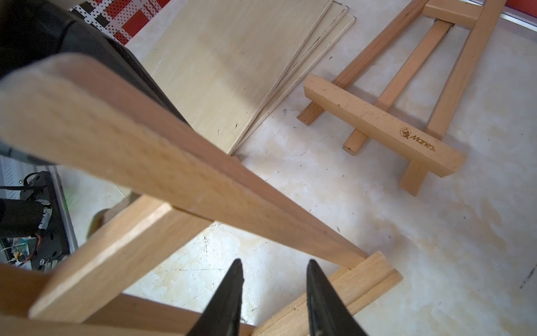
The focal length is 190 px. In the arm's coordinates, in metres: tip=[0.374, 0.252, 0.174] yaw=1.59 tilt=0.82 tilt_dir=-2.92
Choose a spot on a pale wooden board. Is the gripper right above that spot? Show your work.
Pale wooden board: pixel (344, 25)
Going straight down, the gripper lands at: (298, 250)
Offset right in the image ≈ 0.092 m
Offset up in the image ≈ 0.328 m
Image right, in the arm's axes = (cos(yaw), sin(yaw)) = (cos(1.59), sin(1.59)) = (-0.019, 1.000)
Image up, in the arm's axes = (-sin(yaw), cos(yaw)) = (-1.000, -0.019)
Move = offset right × image right + offset up × image up = 0.092 × (-0.019, 1.000) + 0.328 × (-1.000, -0.019) = (-0.330, 0.086) m
Target = tip + move = (0.374, 0.252) + (-0.330, 0.086) = (0.044, 0.338) m
Distance to move = √((-0.330)² + 0.086²) = 0.341 m
Lined up (within 0.02 m)? 0.341 ≥ 0.02, so no
